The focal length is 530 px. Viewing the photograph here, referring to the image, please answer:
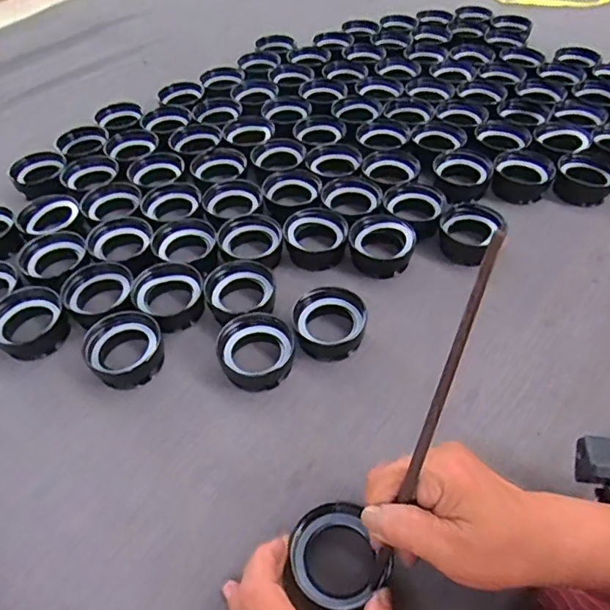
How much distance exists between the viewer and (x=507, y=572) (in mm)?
284

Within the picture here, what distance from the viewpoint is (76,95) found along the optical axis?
0.914 metres

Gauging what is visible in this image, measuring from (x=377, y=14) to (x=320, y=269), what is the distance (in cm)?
221.3

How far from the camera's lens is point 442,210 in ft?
2.007

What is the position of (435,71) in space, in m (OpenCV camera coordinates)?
(0.203, -0.363, 0.825)

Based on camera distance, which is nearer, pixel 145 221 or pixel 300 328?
pixel 300 328

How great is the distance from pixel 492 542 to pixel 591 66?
0.780m

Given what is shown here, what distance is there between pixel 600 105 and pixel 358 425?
23.05 inches

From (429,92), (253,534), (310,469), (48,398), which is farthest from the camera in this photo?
(429,92)

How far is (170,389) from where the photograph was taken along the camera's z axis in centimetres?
47.3

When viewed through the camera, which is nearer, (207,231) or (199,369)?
(199,369)

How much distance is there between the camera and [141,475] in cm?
40.9

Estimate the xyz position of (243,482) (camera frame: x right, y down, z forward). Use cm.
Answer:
(-4.8, 13.7, 41.0)

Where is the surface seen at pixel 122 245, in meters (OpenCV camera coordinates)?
(-0.212, -0.069, 0.617)

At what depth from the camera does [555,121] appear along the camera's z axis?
0.703 m

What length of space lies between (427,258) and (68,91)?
709 millimetres

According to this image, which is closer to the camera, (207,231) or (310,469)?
(310,469)

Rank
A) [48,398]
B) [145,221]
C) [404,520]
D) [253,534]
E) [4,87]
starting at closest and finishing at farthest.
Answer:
[404,520], [253,534], [48,398], [145,221], [4,87]

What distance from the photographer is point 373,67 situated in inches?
32.62

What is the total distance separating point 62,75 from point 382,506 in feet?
3.059

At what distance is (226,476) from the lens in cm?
41.2

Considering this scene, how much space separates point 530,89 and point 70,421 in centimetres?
73.4

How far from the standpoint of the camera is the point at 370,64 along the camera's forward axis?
0.833m
